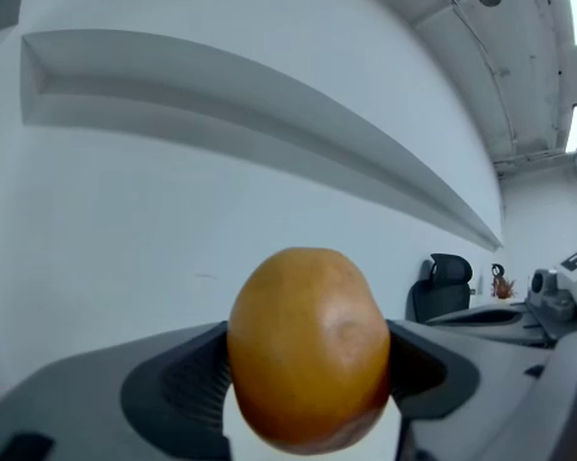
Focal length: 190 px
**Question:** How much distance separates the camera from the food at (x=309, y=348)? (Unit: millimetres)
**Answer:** Approx. 48mm

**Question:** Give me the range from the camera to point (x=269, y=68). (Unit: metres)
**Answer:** Approx. 0.321m

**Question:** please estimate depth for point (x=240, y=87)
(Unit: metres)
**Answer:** Approx. 0.380m

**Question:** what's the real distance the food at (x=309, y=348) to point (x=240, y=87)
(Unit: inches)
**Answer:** Approx. 20.2in

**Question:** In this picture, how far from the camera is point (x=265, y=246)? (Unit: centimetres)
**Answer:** Approx. 46.8cm

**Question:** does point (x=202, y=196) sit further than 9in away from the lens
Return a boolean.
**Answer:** True

